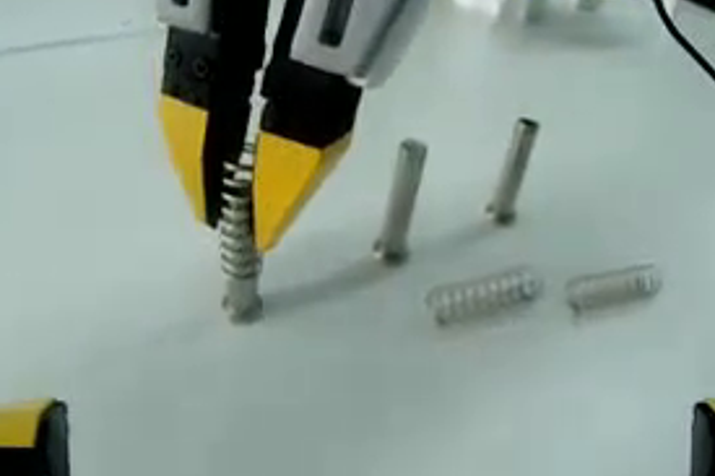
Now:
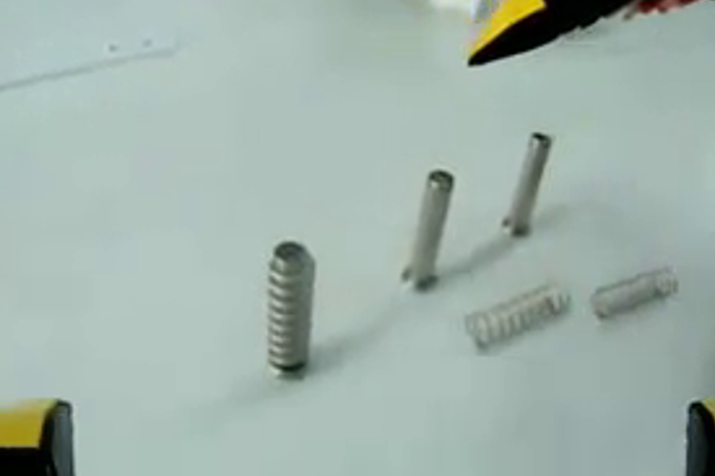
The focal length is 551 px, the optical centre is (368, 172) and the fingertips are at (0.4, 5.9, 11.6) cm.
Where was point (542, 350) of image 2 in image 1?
[506, 332]
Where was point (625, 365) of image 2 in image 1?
[601, 357]
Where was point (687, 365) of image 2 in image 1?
[669, 362]
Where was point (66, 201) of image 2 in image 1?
[65, 156]
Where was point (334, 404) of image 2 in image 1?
[303, 374]
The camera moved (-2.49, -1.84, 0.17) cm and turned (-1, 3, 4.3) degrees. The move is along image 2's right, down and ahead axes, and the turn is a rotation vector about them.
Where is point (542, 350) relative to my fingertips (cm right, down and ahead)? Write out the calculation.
In image 1: (506, 332)
Lens distortion: too large to triangulate
Estimated depth ≈ 22.6 cm
Right of the camera ≈ 7.7 cm
Down from the camera ≈ 7.9 cm
Offset = (right, down, depth) - fingertips = (7.7, 7.9, 22.6) - (0.4, 5.9, 11.6) = (7.3, 2.0, 11.0) cm
Is that point where the fingertips would close? no
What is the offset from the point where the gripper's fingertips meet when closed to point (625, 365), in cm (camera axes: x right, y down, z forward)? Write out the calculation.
In image 1: (601, 357)
Lens distortion: too large to triangulate
Estimated depth ≈ 22.0 cm
Right of the camera ≈ 11.7 cm
Down from the camera ≈ 8.8 cm
Offset = (right, down, depth) - fingertips = (11.7, 8.8, 22.0) - (0.4, 5.9, 11.6) = (11.3, 2.9, 10.4) cm
Is that point where the fingertips would close? no
